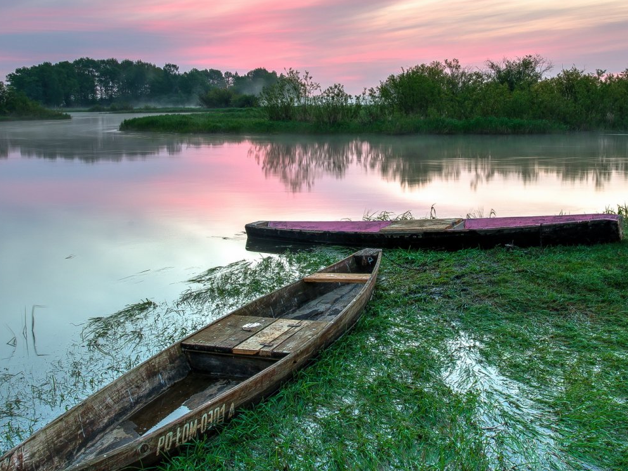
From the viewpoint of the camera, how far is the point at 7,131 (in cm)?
4222

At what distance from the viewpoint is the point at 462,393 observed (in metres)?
4.16

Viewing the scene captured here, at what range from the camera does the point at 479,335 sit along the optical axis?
5187 millimetres

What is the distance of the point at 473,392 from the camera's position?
414cm

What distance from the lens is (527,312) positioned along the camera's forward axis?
18.4ft

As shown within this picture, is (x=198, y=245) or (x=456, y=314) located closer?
(x=456, y=314)

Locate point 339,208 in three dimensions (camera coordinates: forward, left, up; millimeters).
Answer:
(11971, -495, 524)

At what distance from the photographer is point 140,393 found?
4013mm

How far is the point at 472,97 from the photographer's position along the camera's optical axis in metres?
31.5

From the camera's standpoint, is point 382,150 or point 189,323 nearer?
point 189,323

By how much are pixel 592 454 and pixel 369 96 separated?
31.0 metres

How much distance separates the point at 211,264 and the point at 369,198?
5.57 meters

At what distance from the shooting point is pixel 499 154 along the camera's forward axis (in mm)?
21086

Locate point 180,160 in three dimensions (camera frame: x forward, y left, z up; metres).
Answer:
(22.13, 4.71, 2.67)

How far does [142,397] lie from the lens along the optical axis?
402 cm

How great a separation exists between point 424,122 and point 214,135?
1181 centimetres

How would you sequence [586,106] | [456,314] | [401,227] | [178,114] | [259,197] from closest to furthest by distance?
[456,314] → [401,227] → [259,197] → [586,106] → [178,114]

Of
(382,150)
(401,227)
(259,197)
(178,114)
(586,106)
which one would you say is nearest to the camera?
(401,227)

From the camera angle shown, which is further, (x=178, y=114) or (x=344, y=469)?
(x=178, y=114)

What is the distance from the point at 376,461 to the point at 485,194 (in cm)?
1037

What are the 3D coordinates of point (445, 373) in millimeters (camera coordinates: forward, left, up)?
(4502, -949, -985)

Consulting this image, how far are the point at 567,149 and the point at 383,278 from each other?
60.3 ft

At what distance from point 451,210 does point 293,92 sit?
2516 cm
